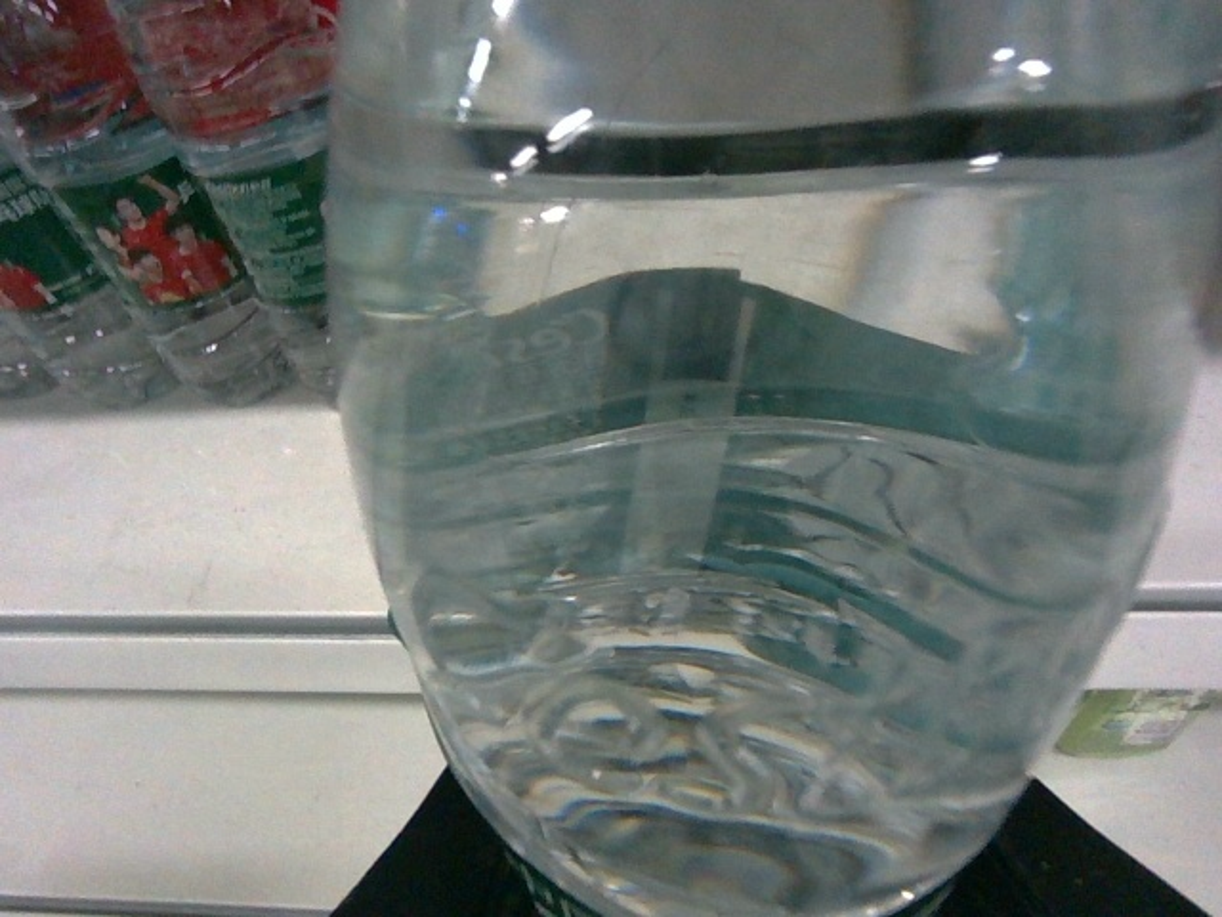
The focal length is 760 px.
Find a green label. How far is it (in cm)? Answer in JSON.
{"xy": [270, 209], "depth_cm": 26.9}
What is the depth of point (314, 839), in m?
0.475
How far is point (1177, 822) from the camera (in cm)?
42.8
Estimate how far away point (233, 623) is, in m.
0.287
